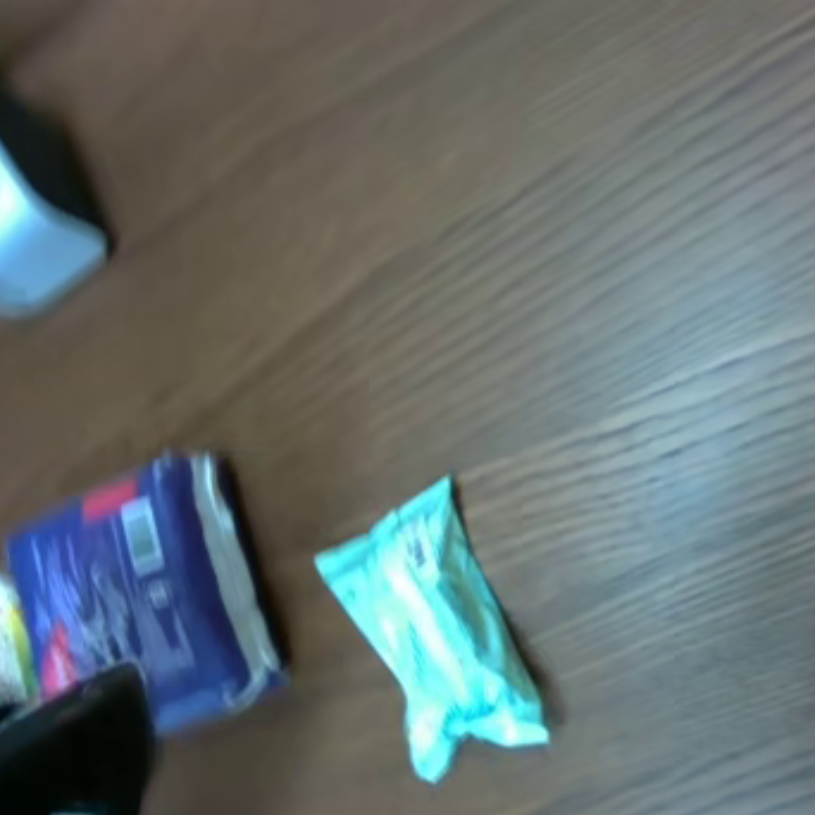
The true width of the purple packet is 4.9 inches.
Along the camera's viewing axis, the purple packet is 15.5 inches out.
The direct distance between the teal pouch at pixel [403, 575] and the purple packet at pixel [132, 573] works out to 5.6 inches.
